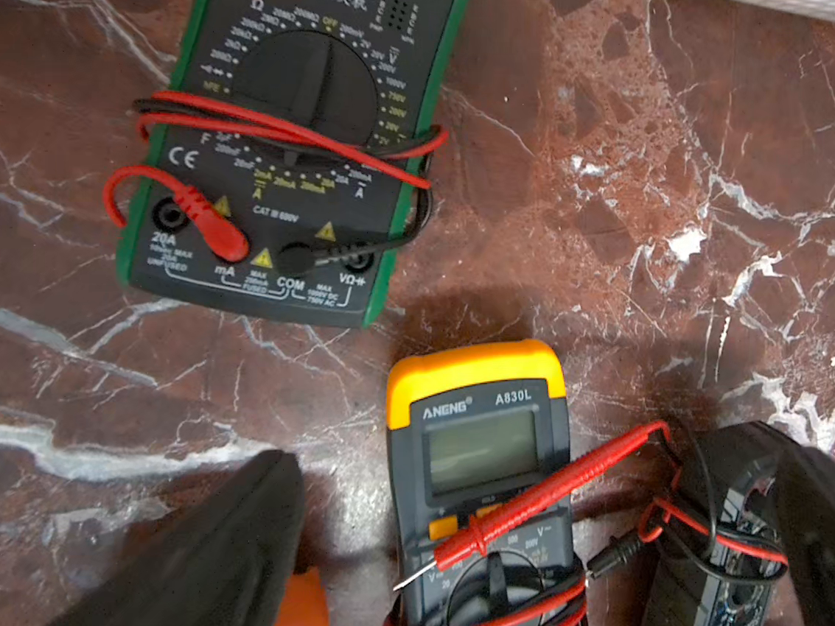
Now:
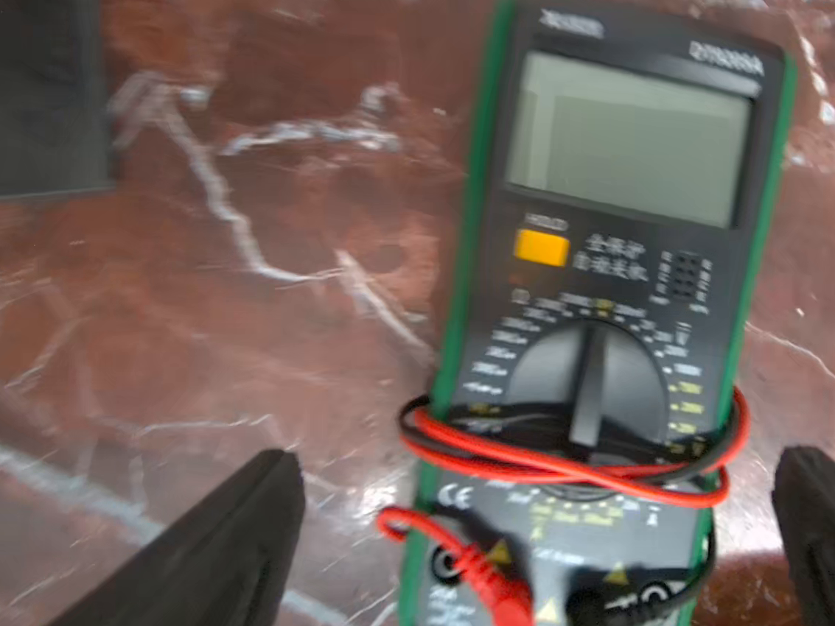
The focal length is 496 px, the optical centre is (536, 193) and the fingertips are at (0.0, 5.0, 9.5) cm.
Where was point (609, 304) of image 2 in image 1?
[334, 22]
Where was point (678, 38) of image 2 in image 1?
out of view
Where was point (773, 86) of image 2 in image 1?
out of view
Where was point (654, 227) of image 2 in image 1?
out of view
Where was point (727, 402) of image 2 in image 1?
[427, 115]
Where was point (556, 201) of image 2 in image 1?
out of view
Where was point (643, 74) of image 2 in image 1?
out of view
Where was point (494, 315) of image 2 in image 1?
[232, 15]
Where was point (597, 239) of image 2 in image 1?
out of view
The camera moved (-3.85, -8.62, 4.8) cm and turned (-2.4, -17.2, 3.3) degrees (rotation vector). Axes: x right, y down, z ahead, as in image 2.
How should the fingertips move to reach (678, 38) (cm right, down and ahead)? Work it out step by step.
Same point in image 1: out of view, so can't triangulate
Estimated depth ≈ 13.3 cm
Right of the camera ≈ 3.8 cm
Down from the camera ≈ -3.9 cm
From the fingertips = (right, down, depth) - fingertips = (3.8, -3.9, 13.3) - (0.0, 5.0, 9.5) = (3.8, -8.9, 3.8) cm
Between the fingers? no
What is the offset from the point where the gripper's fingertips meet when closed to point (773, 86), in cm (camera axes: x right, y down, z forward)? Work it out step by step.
Same point in image 1: out of view, so can't triangulate
Estimated depth ≈ 13.5 cm
Right of the camera ≈ 6.5 cm
Down from the camera ≈ -2.7 cm
From the fingertips = (right, down, depth) - fingertips = (6.5, -2.7, 13.5) - (0.0, 5.0, 9.5) = (6.5, -7.7, 4.0) cm
Between the fingers? no
